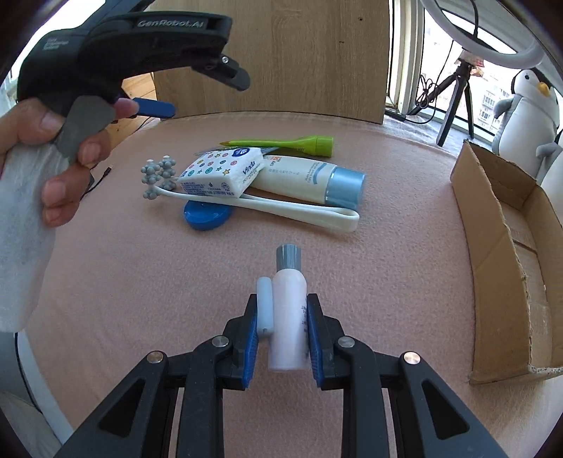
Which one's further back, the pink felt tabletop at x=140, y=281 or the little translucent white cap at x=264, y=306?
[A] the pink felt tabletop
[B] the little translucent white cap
[A] the pink felt tabletop

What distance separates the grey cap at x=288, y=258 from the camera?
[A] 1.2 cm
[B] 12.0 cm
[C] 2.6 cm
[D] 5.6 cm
[B] 12.0 cm

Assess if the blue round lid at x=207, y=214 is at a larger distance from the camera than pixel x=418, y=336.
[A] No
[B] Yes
[B] Yes

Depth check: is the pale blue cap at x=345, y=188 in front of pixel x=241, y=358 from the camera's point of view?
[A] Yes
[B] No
[B] No

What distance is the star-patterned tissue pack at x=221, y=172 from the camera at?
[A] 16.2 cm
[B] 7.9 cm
[A] 16.2 cm

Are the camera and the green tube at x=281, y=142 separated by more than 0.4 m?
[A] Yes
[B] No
[B] No

